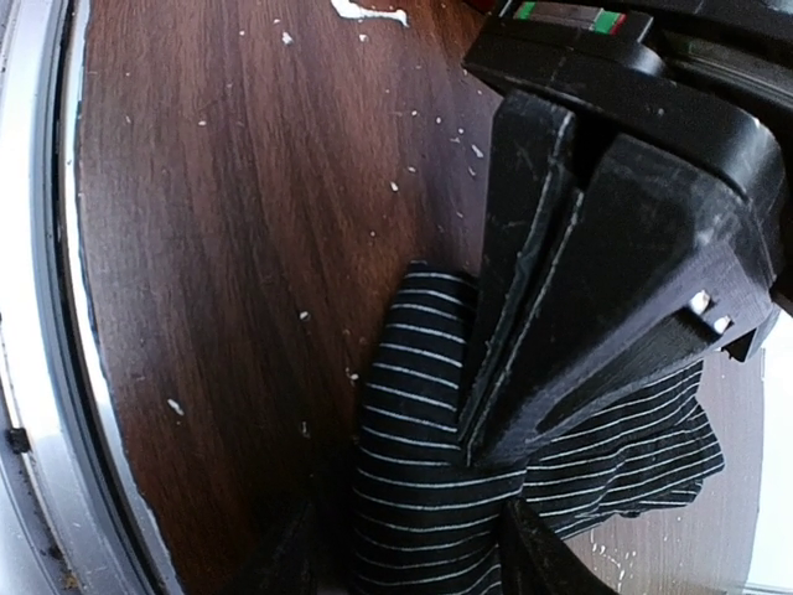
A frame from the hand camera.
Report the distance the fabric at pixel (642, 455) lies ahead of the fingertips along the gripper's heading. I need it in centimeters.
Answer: 3.3
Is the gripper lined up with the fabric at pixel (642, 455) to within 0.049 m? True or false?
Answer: False
